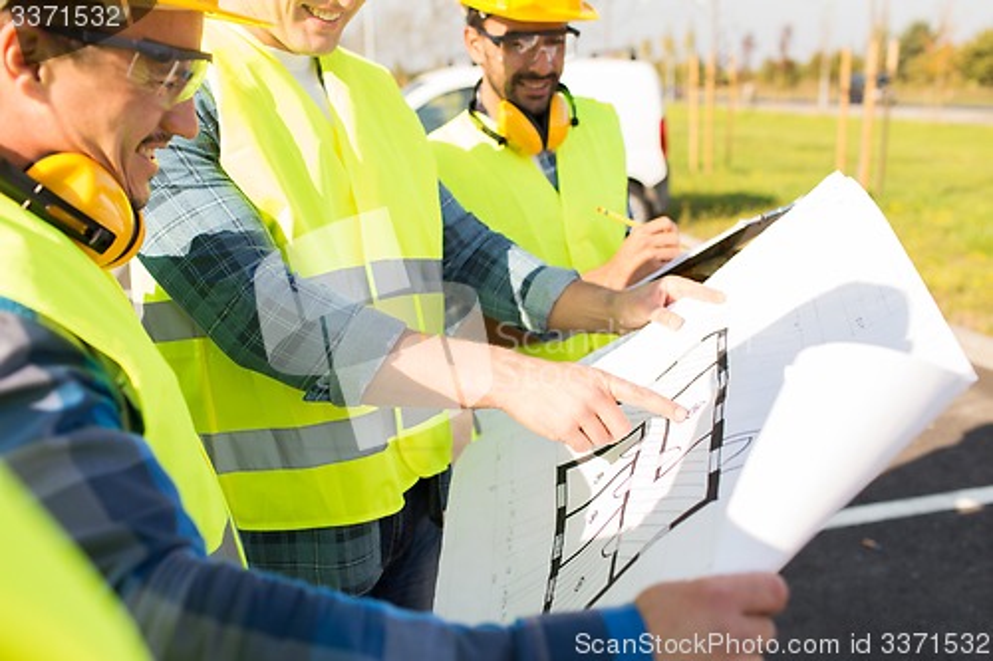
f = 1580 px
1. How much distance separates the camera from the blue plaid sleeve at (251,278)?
about 1.80 meters
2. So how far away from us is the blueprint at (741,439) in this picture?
about 1.61 meters
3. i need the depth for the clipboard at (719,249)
about 2.09 meters
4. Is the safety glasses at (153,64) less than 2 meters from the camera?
yes
